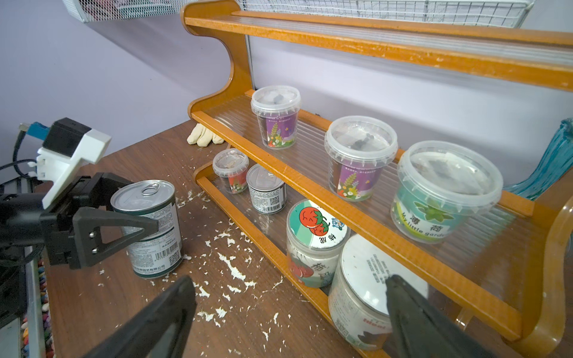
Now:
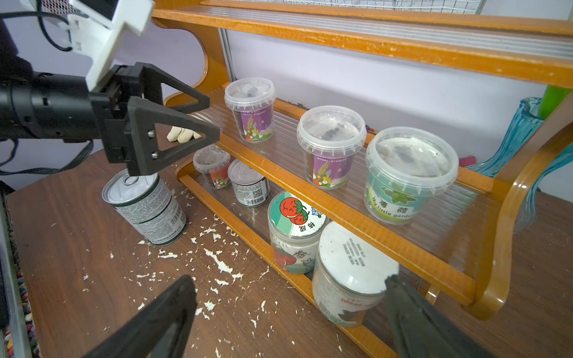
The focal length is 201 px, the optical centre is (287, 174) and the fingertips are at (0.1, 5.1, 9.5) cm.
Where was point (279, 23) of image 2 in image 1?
[314, 32]
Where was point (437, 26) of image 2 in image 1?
[480, 39]
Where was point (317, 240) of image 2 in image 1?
[338, 253]
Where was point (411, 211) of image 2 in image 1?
[446, 231]
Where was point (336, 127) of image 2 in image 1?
[366, 138]
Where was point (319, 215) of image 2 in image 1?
[340, 227]
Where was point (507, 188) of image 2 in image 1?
[555, 213]
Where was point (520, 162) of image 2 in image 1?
[569, 185]
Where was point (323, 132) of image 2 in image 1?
[353, 142]
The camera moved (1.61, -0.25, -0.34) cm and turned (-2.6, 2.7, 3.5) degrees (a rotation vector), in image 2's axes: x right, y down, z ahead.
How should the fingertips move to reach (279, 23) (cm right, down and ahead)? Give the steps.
Match in image 1: (314, 32)
Lens distortion: small
Corrected for the turn = (314, 32) rotated by (2.6, -2.7, -3.5) degrees = (296, 17)
Disparity in x = 296 - 279 = 17 px
Pixels from centre = 296 - 287 = 9 px
Depth = (focal length * move right - pixels from centre * move ahead) / disparity = (201 * 1.61 - 9 * (-0.34)) / 17 = (323.61 - (-3.06)) / 17 = 326.67 / 17 = 19.2 cm
Right of the camera ≈ -0.7 cm
Down from the camera ≈ -13.5 cm
From the fingertips = (right, down, depth) - fingertips = (-0.7, -13.5, 19.2) - (0.1, 5.1, 9.5) = (-0.8, -18.6, 9.7) cm
If I closed now, would that point be between the fingertips? no
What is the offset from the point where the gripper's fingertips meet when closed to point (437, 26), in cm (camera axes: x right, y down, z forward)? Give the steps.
Match in image 1: (480, 39)
Lens distortion: small
Corrected for the turn = (480, 39) rotated by (2.6, -2.7, -3.5) degrees = (460, 20)
Disparity in x = 460 - 437 = 23 px
Pixels from centre = 460 - 287 = 173 px
Depth = (focal length * move right - pixels from centre * move ahead) / disparity = (201 * 1.61 - 173 * (-0.34)) / 23 = (323.61 - (-58.82)) / 23 = 382.43 / 23 = 16.6 cm
Right of the camera ≈ 12.4 cm
Down from the camera ≈ -11.5 cm
From the fingertips = (right, down, depth) - fingertips = (12.4, -11.5, 16.6) - (0.1, 5.1, 9.5) = (12.3, -16.6, 7.1) cm
If I closed now, would that point be between the fingertips? no
